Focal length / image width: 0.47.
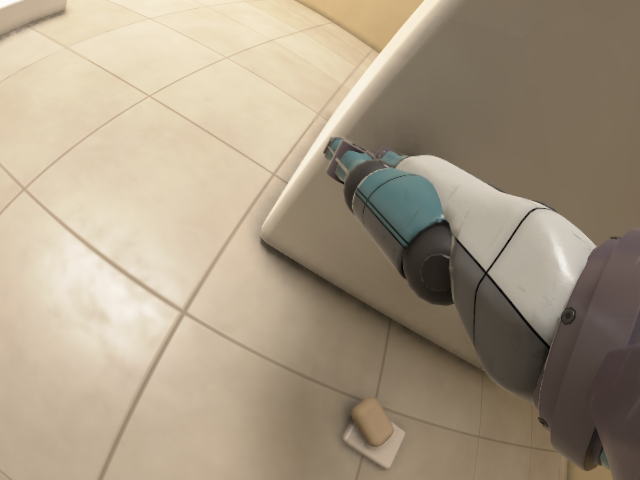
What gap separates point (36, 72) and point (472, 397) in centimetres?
112.3

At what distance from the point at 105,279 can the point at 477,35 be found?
452 millimetres

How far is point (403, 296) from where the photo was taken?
433 mm

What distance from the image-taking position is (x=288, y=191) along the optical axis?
0.36 meters

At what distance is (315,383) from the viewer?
36.9 centimetres

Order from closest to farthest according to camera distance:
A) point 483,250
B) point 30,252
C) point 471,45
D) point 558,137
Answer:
point 483,250
point 471,45
point 558,137
point 30,252

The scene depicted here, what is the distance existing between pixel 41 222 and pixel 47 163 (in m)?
0.10

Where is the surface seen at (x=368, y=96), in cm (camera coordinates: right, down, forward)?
(4.4, -13.1, 24.8)

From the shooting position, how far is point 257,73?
693 millimetres

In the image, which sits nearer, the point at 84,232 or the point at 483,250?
the point at 483,250

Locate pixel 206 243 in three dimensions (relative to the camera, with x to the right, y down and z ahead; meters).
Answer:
(-0.157, 0.005, 0.392)

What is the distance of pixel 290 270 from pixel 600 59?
46.3cm

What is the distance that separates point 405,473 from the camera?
351 mm

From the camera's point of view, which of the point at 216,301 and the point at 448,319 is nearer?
the point at 216,301

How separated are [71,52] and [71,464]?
2.459 ft

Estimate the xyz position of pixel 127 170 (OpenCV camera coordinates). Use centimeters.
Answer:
(-28.8, -10.4, 37.4)

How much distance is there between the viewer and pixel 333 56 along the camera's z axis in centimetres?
106.8

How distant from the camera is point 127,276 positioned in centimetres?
30.9

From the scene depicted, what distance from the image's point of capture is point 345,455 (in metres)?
0.33

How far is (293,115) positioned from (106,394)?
0.66 metres

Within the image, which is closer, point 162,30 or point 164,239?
point 164,239

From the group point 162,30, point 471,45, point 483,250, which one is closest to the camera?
point 483,250

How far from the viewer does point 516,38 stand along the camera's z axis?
6.47 inches
